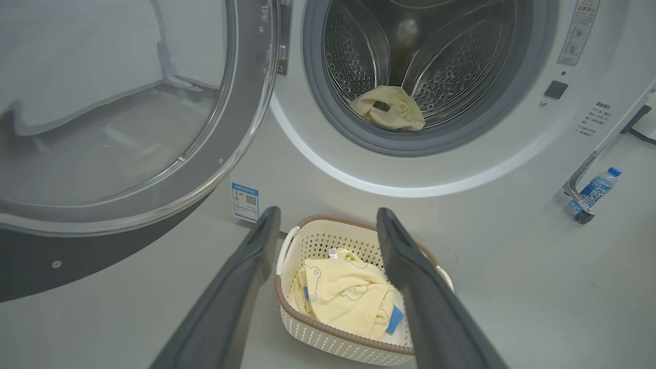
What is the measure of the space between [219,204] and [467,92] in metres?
0.644

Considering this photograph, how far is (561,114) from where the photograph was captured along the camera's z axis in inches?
13.66

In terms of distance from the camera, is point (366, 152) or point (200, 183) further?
point (366, 152)

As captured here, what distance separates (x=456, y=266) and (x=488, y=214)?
16.0 centimetres

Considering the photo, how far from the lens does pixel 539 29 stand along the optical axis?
11.86 inches

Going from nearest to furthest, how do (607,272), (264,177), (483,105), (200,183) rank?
(200,183) < (483,105) < (264,177) < (607,272)

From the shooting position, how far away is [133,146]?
9.97 inches

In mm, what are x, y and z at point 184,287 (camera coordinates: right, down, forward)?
(-297, 195, 509)

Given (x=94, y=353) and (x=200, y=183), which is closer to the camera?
(x=200, y=183)

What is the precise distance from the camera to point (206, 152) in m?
0.288

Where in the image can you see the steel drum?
(419, 56)

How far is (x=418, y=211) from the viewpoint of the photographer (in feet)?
1.600

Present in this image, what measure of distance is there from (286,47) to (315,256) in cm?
43.0

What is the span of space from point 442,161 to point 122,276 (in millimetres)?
668

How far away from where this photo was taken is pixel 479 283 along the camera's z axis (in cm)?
65.6

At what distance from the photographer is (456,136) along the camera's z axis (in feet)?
1.336

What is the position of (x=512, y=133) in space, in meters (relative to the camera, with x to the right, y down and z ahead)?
(0.287, -0.094, 0.384)

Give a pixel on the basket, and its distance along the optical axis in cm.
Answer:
(328,328), 35.4 cm

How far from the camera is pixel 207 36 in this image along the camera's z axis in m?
0.266
